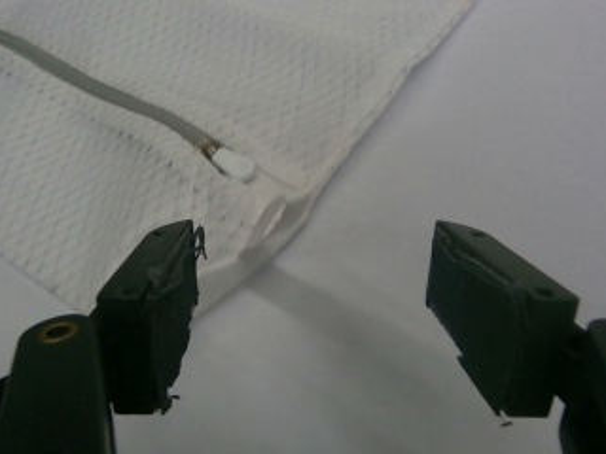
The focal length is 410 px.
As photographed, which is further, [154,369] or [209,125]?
[209,125]

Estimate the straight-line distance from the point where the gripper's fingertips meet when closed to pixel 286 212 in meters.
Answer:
0.044

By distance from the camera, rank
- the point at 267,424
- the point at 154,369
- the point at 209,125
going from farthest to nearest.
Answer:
the point at 209,125 → the point at 267,424 → the point at 154,369

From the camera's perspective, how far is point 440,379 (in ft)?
0.435

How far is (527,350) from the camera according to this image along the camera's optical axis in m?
0.071

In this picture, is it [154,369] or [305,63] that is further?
[305,63]

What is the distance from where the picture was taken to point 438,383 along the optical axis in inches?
5.21

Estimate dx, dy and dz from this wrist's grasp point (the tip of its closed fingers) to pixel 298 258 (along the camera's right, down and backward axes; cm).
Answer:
(-0.4, 0.3, -3.8)

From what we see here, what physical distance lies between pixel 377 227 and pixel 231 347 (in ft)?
0.224

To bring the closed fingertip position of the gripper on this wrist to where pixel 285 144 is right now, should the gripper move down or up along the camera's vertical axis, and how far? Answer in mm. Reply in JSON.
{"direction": "up", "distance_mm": 42}

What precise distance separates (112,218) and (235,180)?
5.1 cm

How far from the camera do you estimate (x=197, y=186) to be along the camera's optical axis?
15.8 cm

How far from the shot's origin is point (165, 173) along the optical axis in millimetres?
162

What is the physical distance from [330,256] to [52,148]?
0.440ft

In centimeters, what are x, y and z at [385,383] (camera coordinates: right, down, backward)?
(2.6, 5.0, -13.2)

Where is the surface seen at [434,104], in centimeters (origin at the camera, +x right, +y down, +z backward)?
(5.7, -5.4, -18.4)

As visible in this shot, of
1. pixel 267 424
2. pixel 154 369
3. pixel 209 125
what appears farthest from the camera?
pixel 209 125

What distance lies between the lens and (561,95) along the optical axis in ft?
0.613

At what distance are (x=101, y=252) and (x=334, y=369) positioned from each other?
96mm

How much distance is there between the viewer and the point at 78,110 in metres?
0.186

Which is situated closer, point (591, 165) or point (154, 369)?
point (154, 369)

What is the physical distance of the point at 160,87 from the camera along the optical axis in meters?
0.187

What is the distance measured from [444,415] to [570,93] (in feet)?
0.494

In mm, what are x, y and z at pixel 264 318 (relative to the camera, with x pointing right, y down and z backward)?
(-14, 32, -141)

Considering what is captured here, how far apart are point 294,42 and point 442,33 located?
7.3cm

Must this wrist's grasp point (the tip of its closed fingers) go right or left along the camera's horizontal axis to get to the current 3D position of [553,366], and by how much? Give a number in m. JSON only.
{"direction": "right", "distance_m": 0.041}

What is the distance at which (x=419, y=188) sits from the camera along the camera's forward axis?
16.4cm
